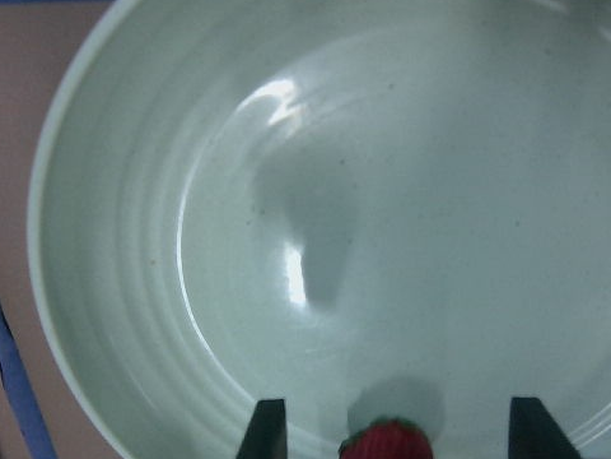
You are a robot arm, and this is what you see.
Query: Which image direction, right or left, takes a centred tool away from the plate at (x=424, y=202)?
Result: left
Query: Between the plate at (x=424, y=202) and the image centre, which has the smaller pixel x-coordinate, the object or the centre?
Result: the centre
